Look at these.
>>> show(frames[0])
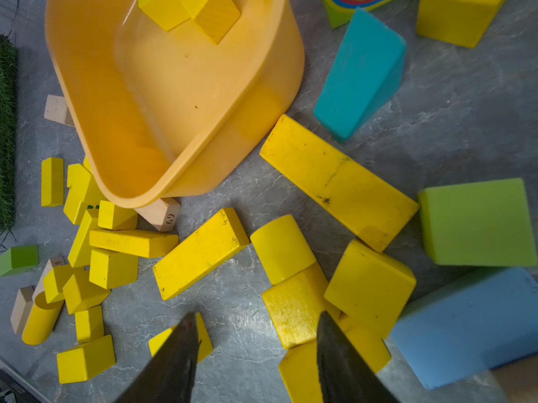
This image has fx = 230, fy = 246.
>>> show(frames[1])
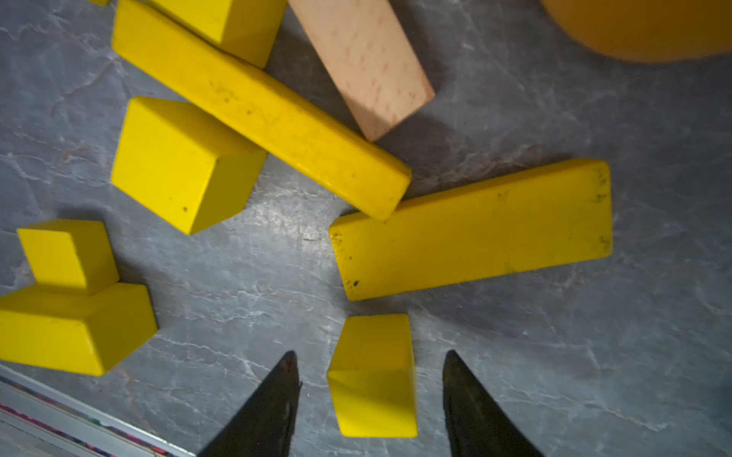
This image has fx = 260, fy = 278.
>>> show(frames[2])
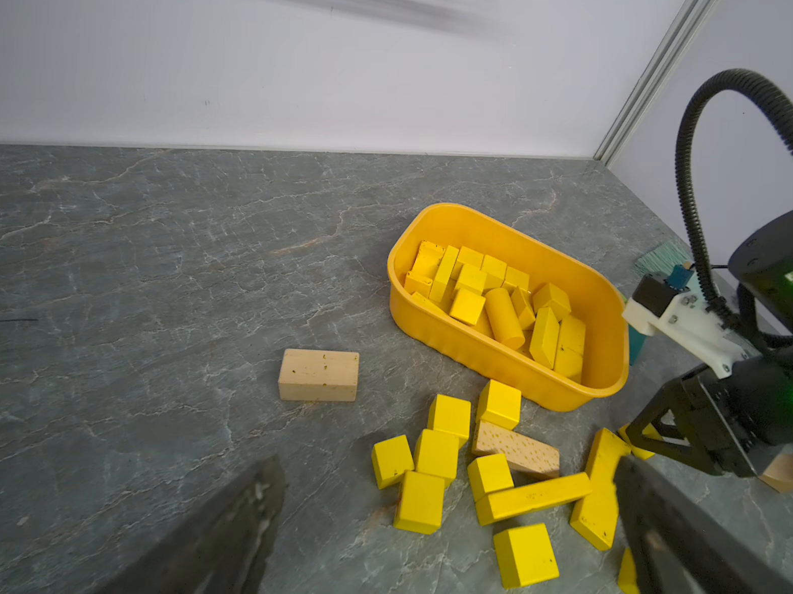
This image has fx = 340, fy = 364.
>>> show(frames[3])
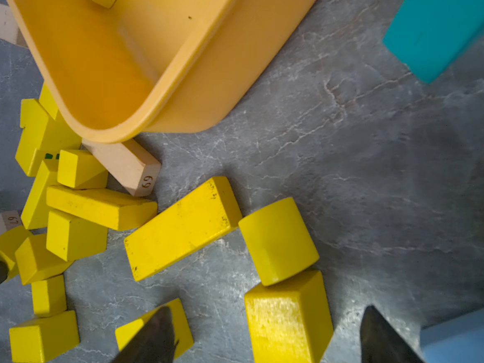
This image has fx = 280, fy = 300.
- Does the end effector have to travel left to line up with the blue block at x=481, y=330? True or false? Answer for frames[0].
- False.
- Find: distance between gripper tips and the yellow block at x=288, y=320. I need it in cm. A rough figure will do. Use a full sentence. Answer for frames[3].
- From the end effector fingertips to the yellow block at x=288, y=320 it is 3 centimetres.
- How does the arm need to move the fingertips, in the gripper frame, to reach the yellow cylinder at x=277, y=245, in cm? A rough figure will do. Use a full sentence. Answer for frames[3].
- For the tool tip to get to the yellow cylinder at x=277, y=245, move it 1 centimetre to the right, 0 centimetres up and 3 centimetres forward.
